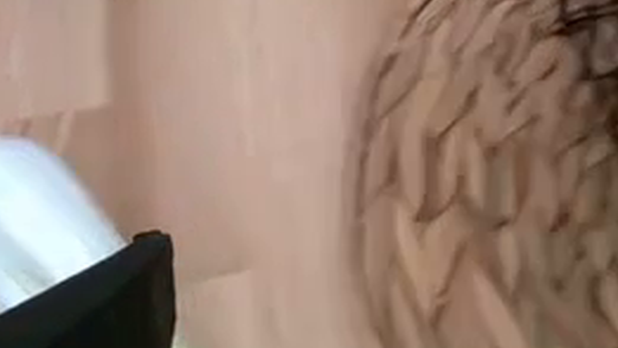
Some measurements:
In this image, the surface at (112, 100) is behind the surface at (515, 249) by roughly 1.7 in.
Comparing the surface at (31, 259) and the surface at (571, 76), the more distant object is the surface at (571, 76).
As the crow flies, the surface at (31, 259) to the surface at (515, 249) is 6.3 in.
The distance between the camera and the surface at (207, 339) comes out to 10.9 in.
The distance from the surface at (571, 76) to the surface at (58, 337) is 10.6 in.
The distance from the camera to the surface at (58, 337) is 3.0 in.
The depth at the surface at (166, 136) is 12.2 in.
